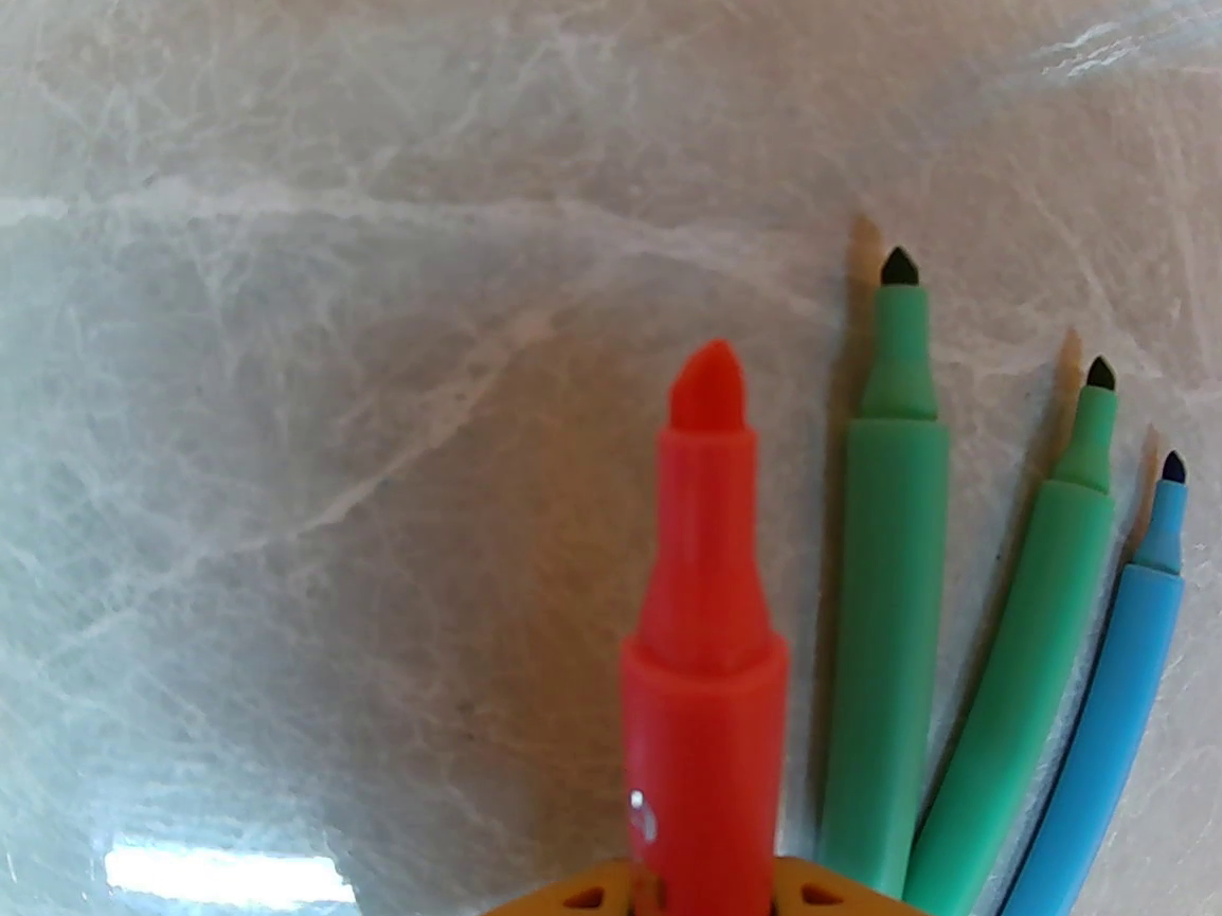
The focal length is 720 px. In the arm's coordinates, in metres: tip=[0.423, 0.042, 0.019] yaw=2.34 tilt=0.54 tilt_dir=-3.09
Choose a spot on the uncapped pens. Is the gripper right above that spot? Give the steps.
Uncapped pens: at (890, 621)
Going straight down, the gripper lands at: (670, 830)
Offset right in the image ~ 0.029 m
Offset up in the image ~ 0.033 m
Image right, in the arm's axes = (cos(yaw), sin(yaw)) = (cos(2.34), sin(2.34)) = (-0.696, 0.718)
Image up, in the arm's axes = (-sin(yaw), cos(yaw)) = (-0.718, -0.696)
Move = offset right * image right + offset up * image up = 0.029 * (-0.696, 0.718) + 0.033 * (-0.718, -0.696) = (-0.044, -0.002) m
New position = tip + move = (0.423, 0.042) + (-0.044, -0.002) = (0.379, 0.040) m
Distance to move = sqrt((-0.044)**2 + (-0.002)**2) = 0.044 m
Lined up (within 0.02 m)? 0.044 >= 0.02, so no
